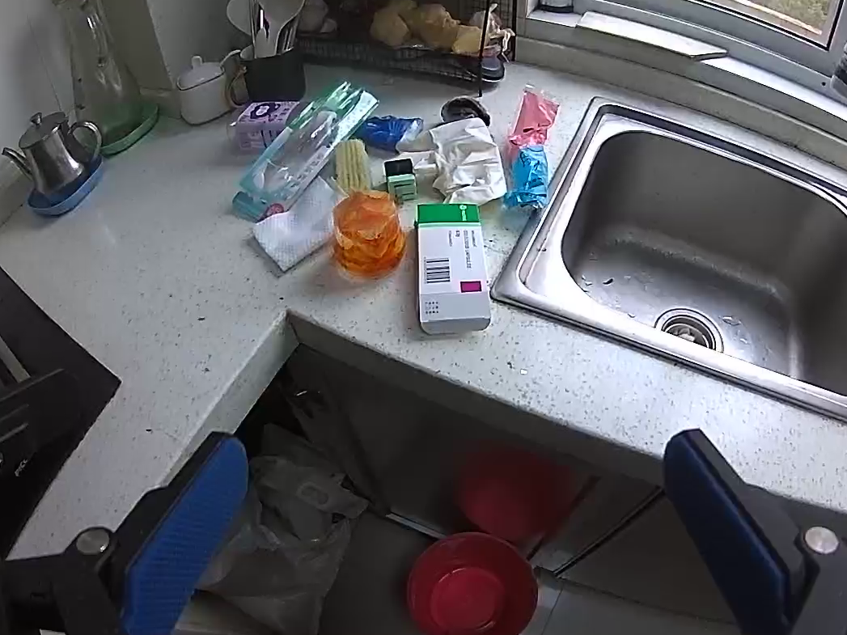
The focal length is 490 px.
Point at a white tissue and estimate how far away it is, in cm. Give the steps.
Pixel: (289, 234)
Opposite edges: (265, 252), (340, 195)
Size in the image = √((340 - 265)² + (252 - 195)²) = 94 px
True size ≈ 9.2 cm
Distance from the camera = focal length · true size / size in the image = 490 · 9.2 / 94 = 48.0 cm
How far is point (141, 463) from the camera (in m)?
0.301
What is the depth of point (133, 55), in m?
0.571
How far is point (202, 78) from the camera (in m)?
0.570
